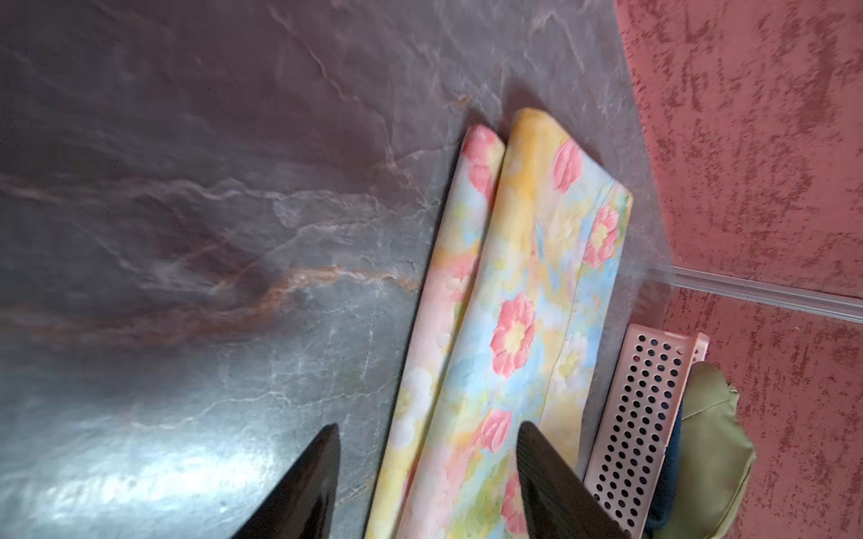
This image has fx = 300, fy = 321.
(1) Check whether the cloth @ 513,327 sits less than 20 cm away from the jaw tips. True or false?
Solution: true
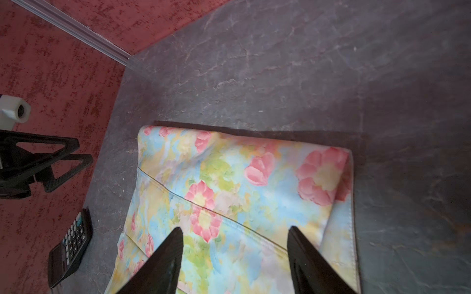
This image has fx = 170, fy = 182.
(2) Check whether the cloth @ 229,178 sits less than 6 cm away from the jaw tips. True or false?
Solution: false
